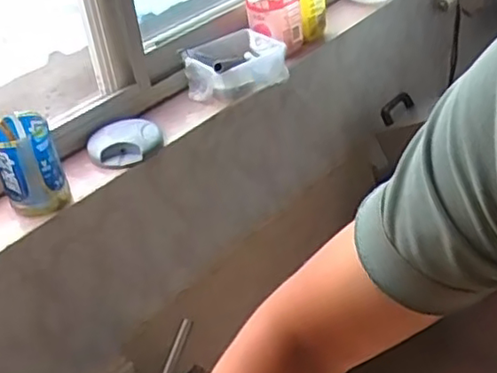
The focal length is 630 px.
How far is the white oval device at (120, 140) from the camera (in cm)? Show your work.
Edge pixels: (90, 158), (159, 128)
Actual size ≈ 12.4 cm
Size in pixels = √((159 − 90)² + (158 − 128)²) = 75 px
Distance from the camera = focal length × actual size ÷ size in pixels = 630 × 12.4 ÷ 75 = 104.2 cm
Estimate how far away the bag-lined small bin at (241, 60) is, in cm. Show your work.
Edge pixels: (187, 82), (286, 47)
Actual size ≈ 19.6 cm
Size in pixels = √((286 − 187)² + (82 − 47)²) = 105 px
Distance from the camera = focal length × actual size ÷ size in pixels = 630 × 19.6 ÷ 105 = 117.6 cm
